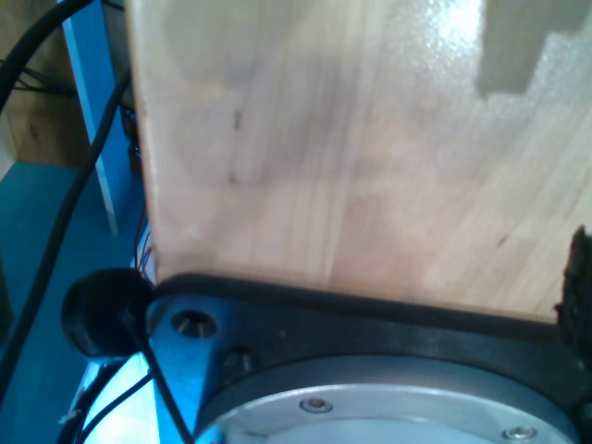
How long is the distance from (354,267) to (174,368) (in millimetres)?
59

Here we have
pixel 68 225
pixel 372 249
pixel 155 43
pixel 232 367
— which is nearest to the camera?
pixel 155 43

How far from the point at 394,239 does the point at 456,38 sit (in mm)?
44

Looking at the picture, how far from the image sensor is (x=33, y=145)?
120.6 centimetres

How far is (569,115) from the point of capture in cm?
9.4

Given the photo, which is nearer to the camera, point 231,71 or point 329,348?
point 231,71

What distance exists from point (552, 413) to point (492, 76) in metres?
0.098

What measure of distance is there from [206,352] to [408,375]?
0.164 ft

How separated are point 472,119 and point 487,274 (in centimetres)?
4.0

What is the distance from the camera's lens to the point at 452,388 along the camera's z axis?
136 millimetres

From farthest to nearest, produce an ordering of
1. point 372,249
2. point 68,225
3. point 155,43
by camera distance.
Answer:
point 68,225
point 372,249
point 155,43

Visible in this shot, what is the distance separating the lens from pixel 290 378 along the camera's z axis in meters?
0.141

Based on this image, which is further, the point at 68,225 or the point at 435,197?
the point at 68,225

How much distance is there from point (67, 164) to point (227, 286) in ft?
3.978

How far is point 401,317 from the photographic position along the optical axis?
0.420 ft

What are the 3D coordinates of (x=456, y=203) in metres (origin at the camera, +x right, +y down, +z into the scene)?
(0.031, -0.004, 0.109)

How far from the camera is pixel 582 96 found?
3.59 inches

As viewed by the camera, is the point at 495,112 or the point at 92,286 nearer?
the point at 495,112

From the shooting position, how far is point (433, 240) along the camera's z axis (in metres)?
0.116

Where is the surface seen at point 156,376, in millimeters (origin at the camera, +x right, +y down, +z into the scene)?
(-32, 35, 133)

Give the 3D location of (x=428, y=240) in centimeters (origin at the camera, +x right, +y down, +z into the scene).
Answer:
(2.8, 0.3, 11.6)

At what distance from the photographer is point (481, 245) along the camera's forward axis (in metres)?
0.116

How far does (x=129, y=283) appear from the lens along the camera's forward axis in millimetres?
142
